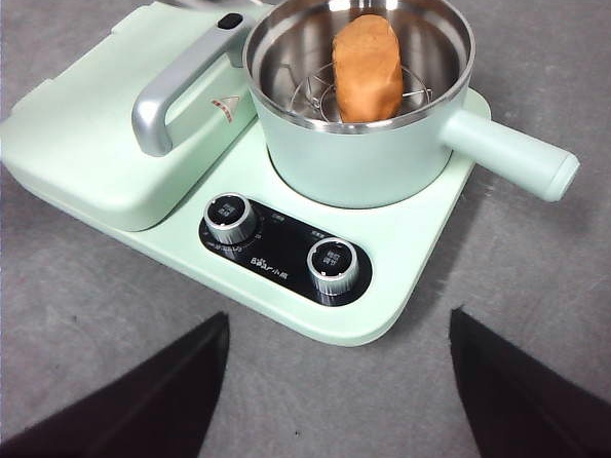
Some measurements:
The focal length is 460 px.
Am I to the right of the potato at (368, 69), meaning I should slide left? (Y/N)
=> N
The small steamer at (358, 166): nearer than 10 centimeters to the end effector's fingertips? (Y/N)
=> N
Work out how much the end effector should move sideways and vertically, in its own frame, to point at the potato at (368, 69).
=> 0.020 meters right / 0.051 meters up
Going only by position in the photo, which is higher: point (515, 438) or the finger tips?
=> the finger tips
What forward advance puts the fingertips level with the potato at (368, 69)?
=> 0.218 meters
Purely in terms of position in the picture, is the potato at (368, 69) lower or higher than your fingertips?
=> higher
